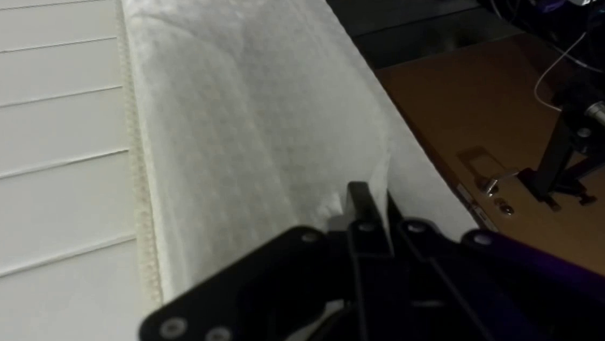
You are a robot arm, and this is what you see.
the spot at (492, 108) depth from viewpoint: 61 inches
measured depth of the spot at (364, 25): 66 inches
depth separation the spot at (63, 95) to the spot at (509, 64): 54 inches
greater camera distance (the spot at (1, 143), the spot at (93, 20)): the spot at (93, 20)
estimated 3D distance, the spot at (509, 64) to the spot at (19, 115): 71 inches
